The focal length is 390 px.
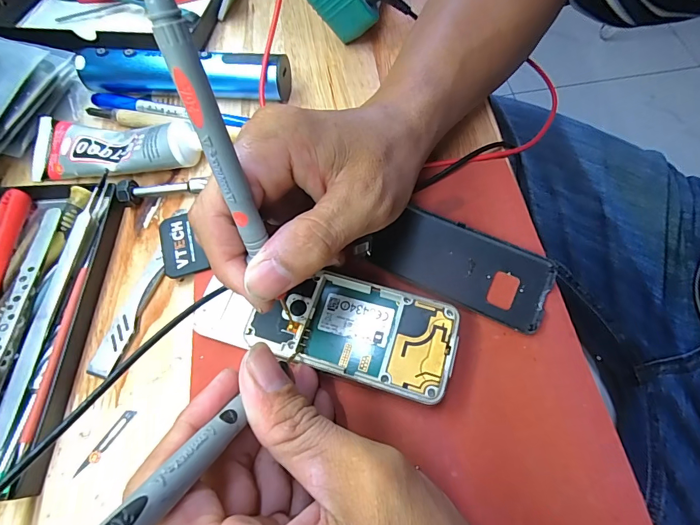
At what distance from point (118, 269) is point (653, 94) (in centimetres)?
164.2

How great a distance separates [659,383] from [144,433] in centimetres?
42.2

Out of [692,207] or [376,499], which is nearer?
[376,499]

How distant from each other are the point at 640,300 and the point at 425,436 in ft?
1.082

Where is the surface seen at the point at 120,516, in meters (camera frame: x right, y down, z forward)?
(-0.053, 0.058, 0.090)

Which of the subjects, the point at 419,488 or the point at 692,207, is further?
the point at 692,207

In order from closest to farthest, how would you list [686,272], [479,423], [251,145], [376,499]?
1. [376,499]
2. [251,145]
3. [479,423]
4. [686,272]

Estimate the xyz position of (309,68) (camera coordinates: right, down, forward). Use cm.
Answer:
(-3.1, -15.0, 30.4)

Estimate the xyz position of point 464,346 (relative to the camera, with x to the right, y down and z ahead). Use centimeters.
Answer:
(5.7, 4.2, 19.7)

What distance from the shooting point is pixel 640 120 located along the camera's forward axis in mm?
1290

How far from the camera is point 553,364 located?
19.0 centimetres

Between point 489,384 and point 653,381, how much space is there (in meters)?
0.285

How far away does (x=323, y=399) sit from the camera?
18.0 centimetres

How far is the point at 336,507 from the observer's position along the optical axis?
0.115 meters

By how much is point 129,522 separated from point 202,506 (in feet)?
0.070

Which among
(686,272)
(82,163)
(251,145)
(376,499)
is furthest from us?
(686,272)

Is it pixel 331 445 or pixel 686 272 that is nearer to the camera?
pixel 331 445

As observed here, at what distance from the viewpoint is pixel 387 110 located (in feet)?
0.635

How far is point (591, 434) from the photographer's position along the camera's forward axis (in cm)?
17.5

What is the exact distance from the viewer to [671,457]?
33.0 cm

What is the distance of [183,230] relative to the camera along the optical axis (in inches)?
9.11

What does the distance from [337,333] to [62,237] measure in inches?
7.10

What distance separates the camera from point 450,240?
0.726ft
